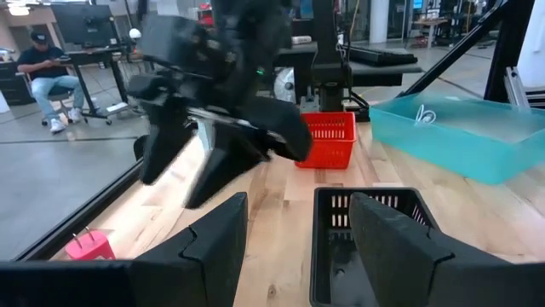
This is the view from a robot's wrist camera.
To center on the slotted black bin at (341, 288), the arm must translate right.
To point straight at the slotted black bin, the robot's hand shifts in its camera picture down.
In the pointing direction, the distance still to close between the jaws and the slotted black bin is 11 cm.
